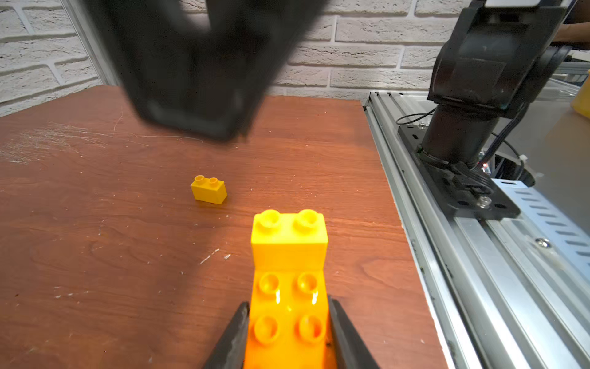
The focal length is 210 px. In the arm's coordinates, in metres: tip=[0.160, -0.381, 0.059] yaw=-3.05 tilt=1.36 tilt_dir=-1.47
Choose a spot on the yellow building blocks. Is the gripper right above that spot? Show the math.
Yellow building blocks: at (288, 323)
Spot straight below the gripper: (290, 307)
Error right in the image ≈ -0.001 m
Error up in the image ≈ -0.011 m
Image right, in the arm's axes = (cos(yaw), sin(yaw)) = (cos(-3.05), sin(-3.05)) = (-0.996, -0.091)
Image up, in the arm's axes = (-sin(yaw), cos(yaw)) = (0.091, -0.996)
Move = error right * image right + error up * image up = -0.001 * (-0.996, -0.091) + (-0.011) * (0.091, -0.996) = (0.000, 0.011) m
Goal = tip + move = (0.160, -0.381) + (0.000, 0.011) = (0.160, -0.370) m
Length of the move = sqrt(0.000^2 + 0.011^2) = 0.011 m
Lined up (within 0.02 m)? 0.011 < 0.02, so yes
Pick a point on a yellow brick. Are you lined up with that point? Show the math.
Yellow brick: at (289, 236)
Spot straight below the gripper: (290, 307)
Error right in the image ≈ 0.000 m
Error up in the image ≈ 0.011 m
Image right, in the arm's axes = (cos(yaw), sin(yaw)) = (cos(-3.05), sin(-3.05)) = (-0.996, -0.091)
Image up, in the arm's axes = (-sin(yaw), cos(yaw)) = (0.091, -0.996)
Move = error right * image right + error up * image up = 0.000 * (-0.996, -0.091) + 0.011 * (0.091, -0.996) = (0.001, -0.011) m
Goal = tip + move = (0.160, -0.381) + (0.001, -0.011) = (0.161, -0.392) m
Length of the move = sqrt(0.001^2 + (-0.011)^2) = 0.011 m
Lined up (within 0.02 m)? 0.011 < 0.02, so yes
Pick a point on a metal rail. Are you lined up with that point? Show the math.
Metal rail: at (447, 255)
Spot straight below the gripper: (290, 307)
Error right in the image ≈ 0.139 m
Error up in the image ≈ 0.067 m
Image right, in the arm's axes = (cos(yaw), sin(yaw)) = (cos(-3.05), sin(-3.05)) = (-0.996, -0.091)
Image up, in the arm's axes = (-sin(yaw), cos(yaw)) = (0.091, -0.996)
Move = error right * image right + error up * image up = 0.139 * (-0.996, -0.091) + 0.067 * (0.091, -0.996) = (-0.132, -0.079) m
Goal = tip + move = (0.160, -0.381) + (-0.132, -0.079) = (0.028, -0.460) m
Length of the move = sqrt((-0.132)^2 + (-0.079)^2) = 0.154 m
Lined up (within 0.02 m)? 0.154 >= 0.02, so no
